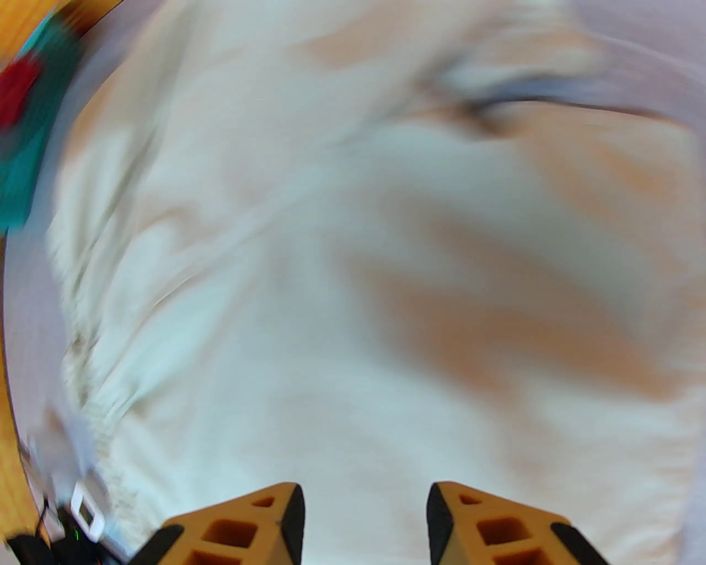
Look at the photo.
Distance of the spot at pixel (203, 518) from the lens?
64mm
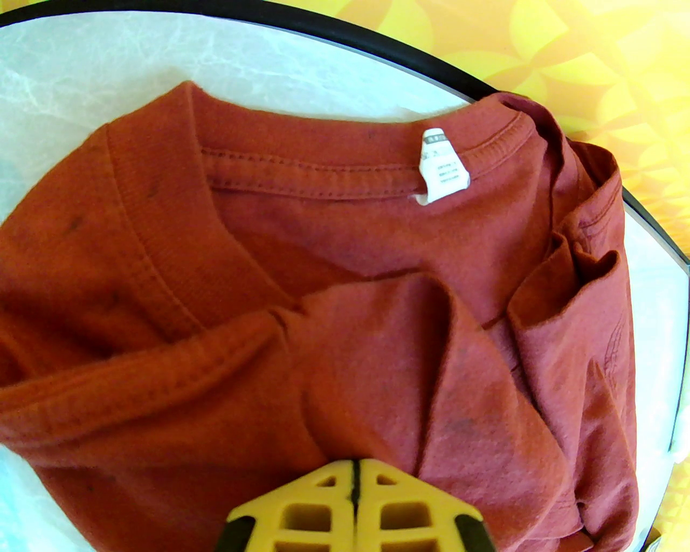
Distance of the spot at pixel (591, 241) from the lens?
135mm
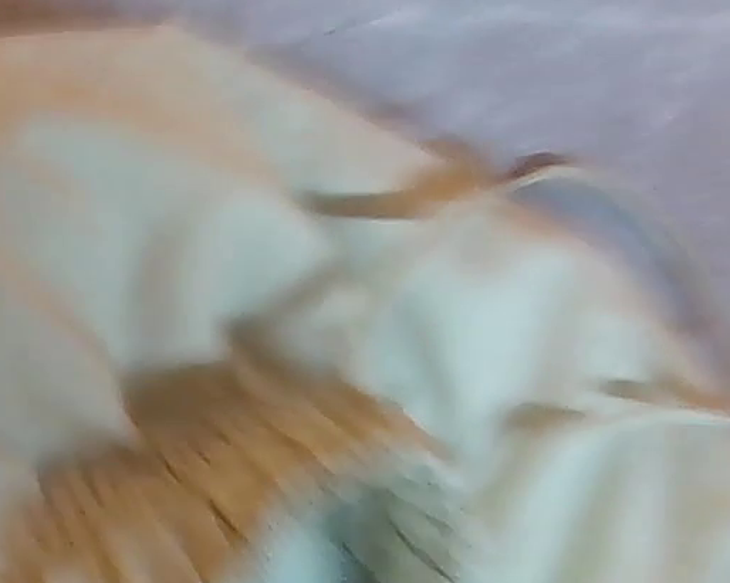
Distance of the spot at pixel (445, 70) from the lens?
322mm
